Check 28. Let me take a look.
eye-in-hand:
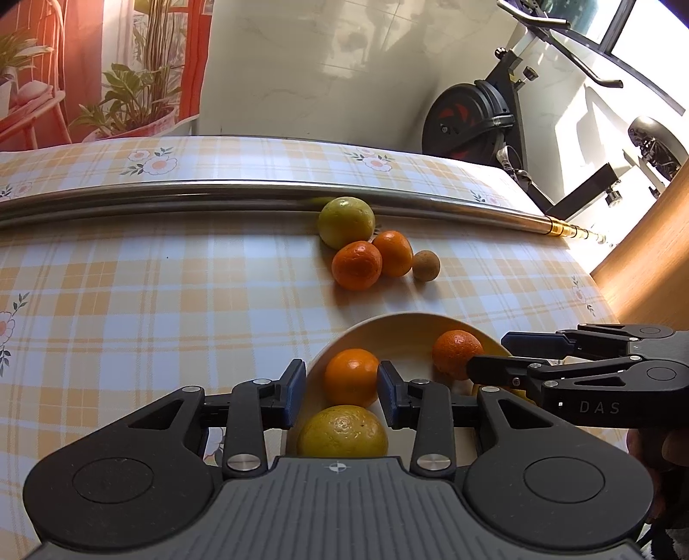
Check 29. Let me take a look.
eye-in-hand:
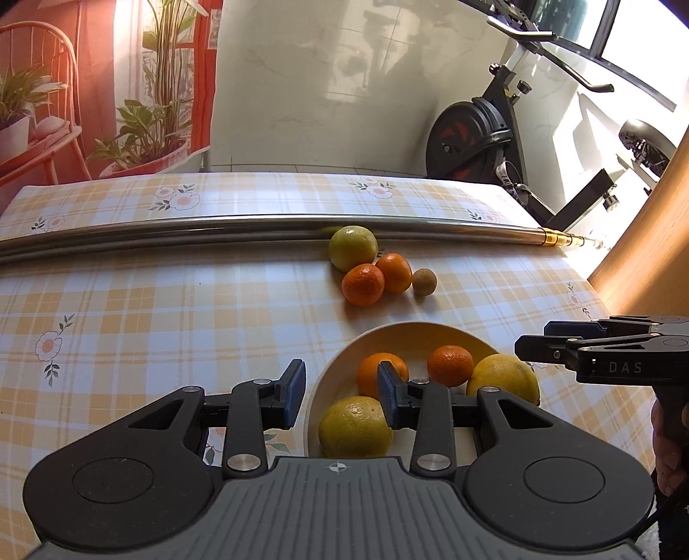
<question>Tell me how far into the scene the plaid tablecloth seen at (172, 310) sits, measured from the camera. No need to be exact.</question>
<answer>24cm</answer>
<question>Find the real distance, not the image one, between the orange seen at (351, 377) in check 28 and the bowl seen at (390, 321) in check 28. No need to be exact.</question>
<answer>5cm</answer>
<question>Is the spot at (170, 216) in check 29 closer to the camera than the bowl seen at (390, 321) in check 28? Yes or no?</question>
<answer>no</answer>
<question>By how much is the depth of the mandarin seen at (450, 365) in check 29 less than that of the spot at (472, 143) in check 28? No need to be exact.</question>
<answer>79cm</answer>
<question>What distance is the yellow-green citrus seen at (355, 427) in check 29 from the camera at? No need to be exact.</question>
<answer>17cm</answer>
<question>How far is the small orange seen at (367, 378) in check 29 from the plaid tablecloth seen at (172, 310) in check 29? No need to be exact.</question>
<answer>17cm</answer>
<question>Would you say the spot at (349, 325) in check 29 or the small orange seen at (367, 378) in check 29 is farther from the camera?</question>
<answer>the spot at (349, 325) in check 29</answer>
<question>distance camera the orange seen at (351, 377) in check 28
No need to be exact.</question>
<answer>17cm</answer>
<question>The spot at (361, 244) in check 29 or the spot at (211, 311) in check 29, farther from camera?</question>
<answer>the spot at (361, 244) in check 29</answer>
